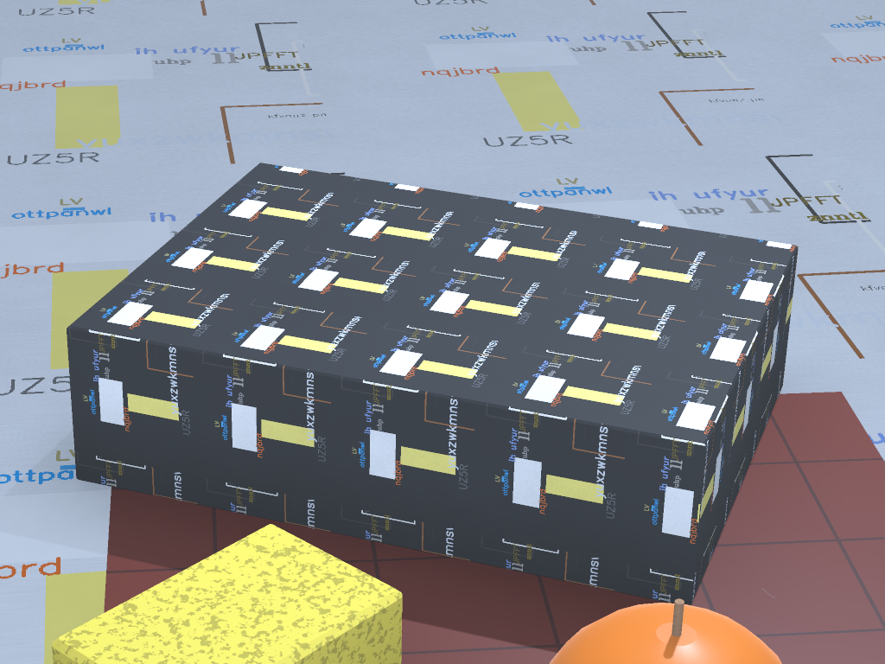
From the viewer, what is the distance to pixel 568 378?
2.196 ft

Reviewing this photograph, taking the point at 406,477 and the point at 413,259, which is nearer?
the point at 406,477

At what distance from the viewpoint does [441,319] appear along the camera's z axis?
70.7cm

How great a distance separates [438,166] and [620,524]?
15.00 inches

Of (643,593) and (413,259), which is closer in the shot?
(643,593)

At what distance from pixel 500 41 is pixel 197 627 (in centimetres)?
65.8

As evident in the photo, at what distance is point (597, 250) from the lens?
2.504 feet

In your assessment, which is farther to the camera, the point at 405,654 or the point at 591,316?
the point at 591,316

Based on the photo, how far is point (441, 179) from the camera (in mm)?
987

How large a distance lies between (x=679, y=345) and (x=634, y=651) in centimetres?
19.0

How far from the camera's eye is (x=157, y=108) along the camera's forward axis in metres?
1.066

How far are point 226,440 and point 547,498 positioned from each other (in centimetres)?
11.5

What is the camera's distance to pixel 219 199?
31.45 inches

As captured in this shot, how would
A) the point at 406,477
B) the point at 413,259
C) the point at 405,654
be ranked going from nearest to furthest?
the point at 405,654 < the point at 406,477 < the point at 413,259

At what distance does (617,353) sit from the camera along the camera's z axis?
2.253ft

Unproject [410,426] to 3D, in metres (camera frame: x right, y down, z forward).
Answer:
(-0.010, 0.031, 0.666)

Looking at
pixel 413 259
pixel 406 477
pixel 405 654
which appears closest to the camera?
pixel 405 654

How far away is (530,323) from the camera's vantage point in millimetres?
705

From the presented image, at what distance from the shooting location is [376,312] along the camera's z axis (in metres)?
0.711

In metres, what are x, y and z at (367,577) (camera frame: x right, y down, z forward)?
(-0.023, 0.074, 0.607)

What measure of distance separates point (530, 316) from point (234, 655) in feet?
0.632

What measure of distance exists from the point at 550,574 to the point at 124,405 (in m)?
0.160

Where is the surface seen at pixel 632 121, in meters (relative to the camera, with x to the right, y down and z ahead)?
(0.100, -0.111, 1.065)
